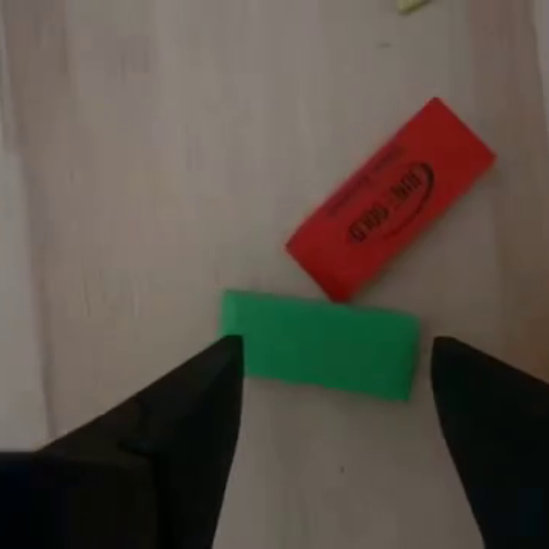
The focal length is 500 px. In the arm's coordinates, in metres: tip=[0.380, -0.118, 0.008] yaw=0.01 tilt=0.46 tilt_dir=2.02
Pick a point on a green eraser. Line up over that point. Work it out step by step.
Green eraser: at (324, 343)
Going straight down, the gripper lands at: (352, 361)
Offset right in the picture ≈ -0.007 m
Offset up in the picture ≈ 0.004 m
Picture right, in the arm's axes = (cos(yaw), sin(yaw)) = (cos(0.01), sin(0.01)) = (1.000, 0.010)
Picture up, in the arm's axes = (-sin(yaw), cos(yaw)) = (-0.010, 1.000)
Move = offset right · picture right + offset up · picture up = -0.007 · (1.000, 0.010) + 0.004 · (-0.010, 1.000) = (-0.007, 0.004) m
New position = tip + move = (0.380, -0.118) + (-0.007, 0.004) = (0.373, -0.114) m
Distance to move = √((-0.007)² + 0.004²) = 0.008 m
Lined up before the move (within 0.02 m)? 0.008 < 0.02, so yes
